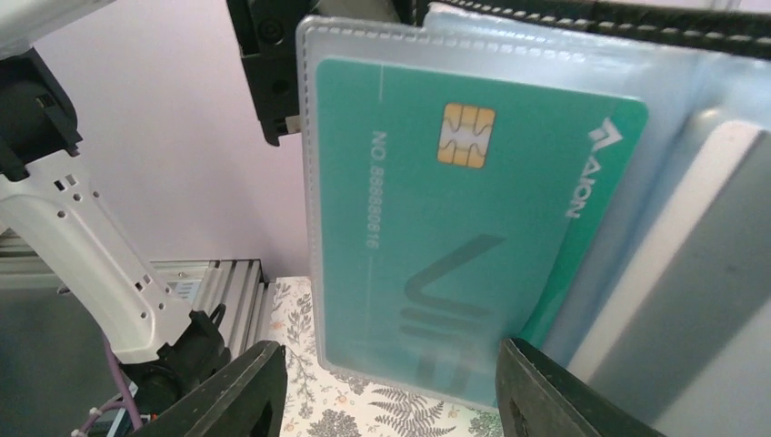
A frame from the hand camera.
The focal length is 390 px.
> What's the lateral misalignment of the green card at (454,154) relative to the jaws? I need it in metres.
Right by 0.011m
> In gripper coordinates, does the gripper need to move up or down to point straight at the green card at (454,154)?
Up
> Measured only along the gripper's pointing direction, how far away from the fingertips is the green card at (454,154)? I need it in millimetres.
6mm
